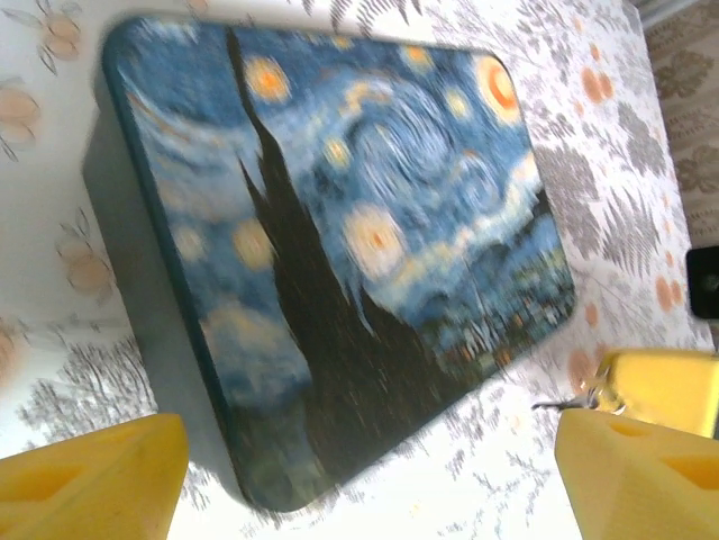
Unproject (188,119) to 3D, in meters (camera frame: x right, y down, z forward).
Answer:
(-0.042, -0.036, 0.105)

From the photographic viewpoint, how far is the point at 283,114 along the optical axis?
12.2 centimetres

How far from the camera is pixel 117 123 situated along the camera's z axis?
0.099 meters

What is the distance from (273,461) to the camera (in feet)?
0.339

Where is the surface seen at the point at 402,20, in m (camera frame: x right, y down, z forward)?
(0.026, -0.162, 0.283)

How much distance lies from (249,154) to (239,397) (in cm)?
6.1

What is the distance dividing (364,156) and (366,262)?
0.034 m

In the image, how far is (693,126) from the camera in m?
0.605

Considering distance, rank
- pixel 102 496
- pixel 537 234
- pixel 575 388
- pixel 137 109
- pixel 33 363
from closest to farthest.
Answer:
pixel 102 496
pixel 137 109
pixel 33 363
pixel 537 234
pixel 575 388

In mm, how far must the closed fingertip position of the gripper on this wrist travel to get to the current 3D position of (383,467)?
134

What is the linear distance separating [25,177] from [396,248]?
0.126m

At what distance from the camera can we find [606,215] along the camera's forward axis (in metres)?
0.421

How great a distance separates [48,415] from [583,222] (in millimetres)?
400

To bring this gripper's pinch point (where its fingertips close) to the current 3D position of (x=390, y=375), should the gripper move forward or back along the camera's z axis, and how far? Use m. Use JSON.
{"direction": "forward", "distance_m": 0.035}

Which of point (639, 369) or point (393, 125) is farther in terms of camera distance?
point (639, 369)

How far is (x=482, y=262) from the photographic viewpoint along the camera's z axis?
165 millimetres

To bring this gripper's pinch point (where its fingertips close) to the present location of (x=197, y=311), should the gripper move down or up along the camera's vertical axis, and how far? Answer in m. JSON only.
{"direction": "up", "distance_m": 0.025}

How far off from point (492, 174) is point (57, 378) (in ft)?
0.570

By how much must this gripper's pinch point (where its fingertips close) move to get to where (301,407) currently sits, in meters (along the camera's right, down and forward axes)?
(-0.017, 0.000, 0.016)

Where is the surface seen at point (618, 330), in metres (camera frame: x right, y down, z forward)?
(0.232, 0.054, 0.394)

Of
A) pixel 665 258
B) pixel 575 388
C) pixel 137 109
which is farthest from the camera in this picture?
pixel 665 258

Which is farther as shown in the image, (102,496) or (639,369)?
(639,369)

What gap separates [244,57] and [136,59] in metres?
0.028

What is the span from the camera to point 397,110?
0.150 m

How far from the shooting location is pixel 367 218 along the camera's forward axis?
0.440ft

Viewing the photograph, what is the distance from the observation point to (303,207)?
0.121 meters

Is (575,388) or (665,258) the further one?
(665,258)
